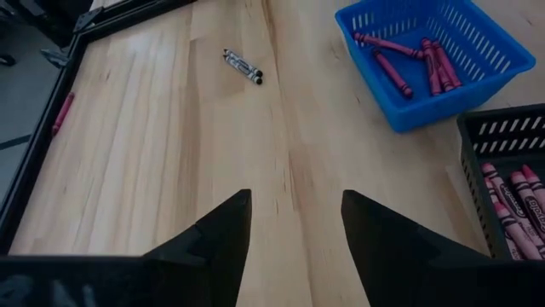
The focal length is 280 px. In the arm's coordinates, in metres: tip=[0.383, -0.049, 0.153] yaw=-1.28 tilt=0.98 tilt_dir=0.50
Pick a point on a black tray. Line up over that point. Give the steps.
Black tray: at (511, 200)
Going straight down, the gripper lands at: (340, 276)
Gap right in the image ≈ 0.139 m
Gap up in the image ≈ 0.045 m
Image right, in the arm's axes = (cos(yaw), sin(yaw)) = (cos(-1.28), sin(-1.28)) = (0.287, -0.958)
Image up, in the arm's axes = (-sin(yaw), cos(yaw)) = (0.958, 0.287)
Move = gap right × image right + gap up × image up = 0.139 × (0.287, -0.958) + 0.045 × (0.958, 0.287) = (0.083, -0.120) m
New position = tip + move = (0.383, -0.049) + (0.083, -0.120) = (0.466, -0.169) m
Length of the move = √(0.083² + (-0.120)²) = 0.146 m
Lined up before the move (within 0.02 m)? 0.146 ≥ 0.02, so no
